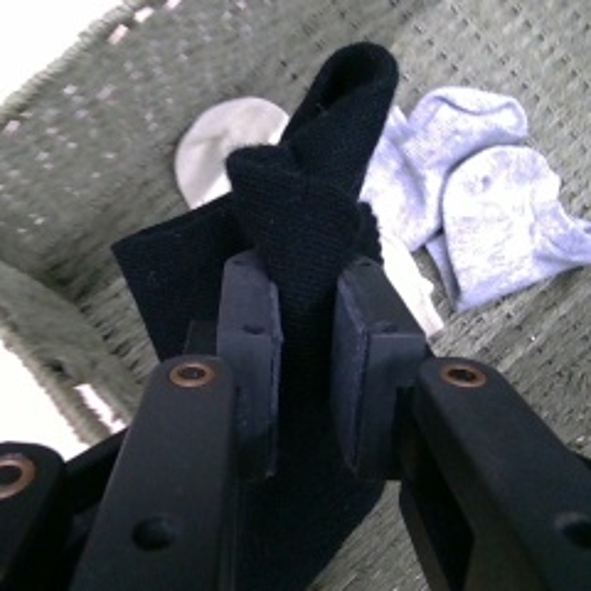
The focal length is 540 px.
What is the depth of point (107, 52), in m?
0.21
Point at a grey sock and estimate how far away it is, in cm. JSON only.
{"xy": [513, 240], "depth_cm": 27.9}
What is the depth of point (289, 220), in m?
0.10
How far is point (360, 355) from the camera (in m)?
0.08
